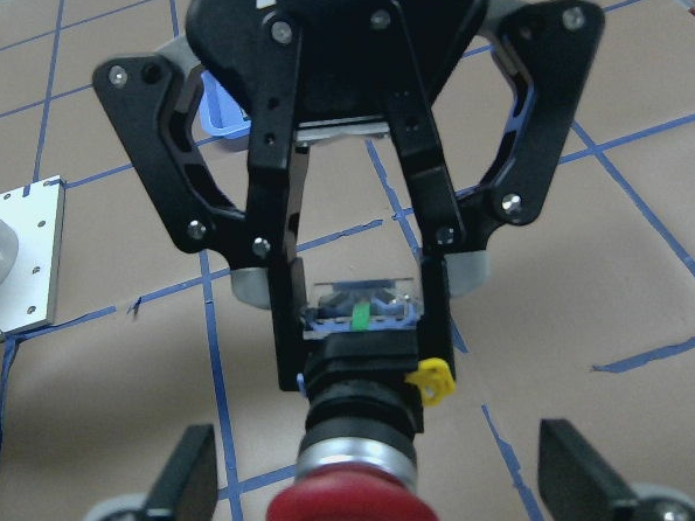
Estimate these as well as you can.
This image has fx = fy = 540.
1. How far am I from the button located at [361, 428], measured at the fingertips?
2.4 centimeters.
